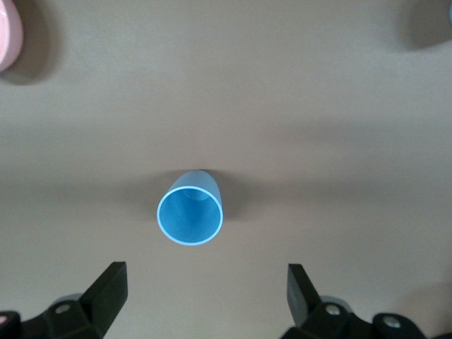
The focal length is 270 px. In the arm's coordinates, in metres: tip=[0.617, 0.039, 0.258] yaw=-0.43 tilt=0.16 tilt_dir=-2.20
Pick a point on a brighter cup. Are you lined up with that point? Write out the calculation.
Brighter cup: at (191, 210)
Going straight down, the gripper lands at: (224, 162)
Gap right in the image ~ -0.050 m
Gap up in the image ~ -0.066 m
Image right, in the arm's axes = (cos(yaw), sin(yaw)) = (cos(-0.43), sin(-0.43)) = (0.909, -0.417)
Image up, in the arm's axes = (-sin(yaw), cos(yaw)) = (0.417, 0.909)
Move = gap right * image right + gap up * image up = -0.050 * (0.909, -0.417) + (-0.066) * (0.417, 0.909) = (-0.073, -0.039) m
New position = tip + move = (0.617, 0.039) + (-0.073, -0.039) = (0.544, 0.000) m
Distance to move = sqrt((-0.073)**2 + (-0.039)**2) = 0.083 m
Lined up (within 0.02 m)? 0.083 >= 0.02, so no
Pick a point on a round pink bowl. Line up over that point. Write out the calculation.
Round pink bowl: at (13, 19)
Going straight down, the gripper lands at: (224, 162)
Gap right in the image ~ -0.248 m
Gap up in the image ~ 0.190 m
Image right, in the arm's axes = (cos(yaw), sin(yaw)) = (cos(-0.43), sin(-0.43)) = (0.909, -0.417)
Image up, in the arm's axes = (-sin(yaw), cos(yaw)) = (0.417, 0.909)
Move = gap right * image right + gap up * image up = -0.248 * (0.909, -0.417) + 0.190 * (0.417, 0.909) = (-0.146, 0.276) m
New position = tip + move = (0.617, 0.039) + (-0.146, 0.276) = (0.471, 0.315) m
Distance to move = sqrt((-0.146)**2 + 0.276**2) = 0.312 m
Lined up before the move (within 0.02 m)? 0.312 >= 0.02, so no
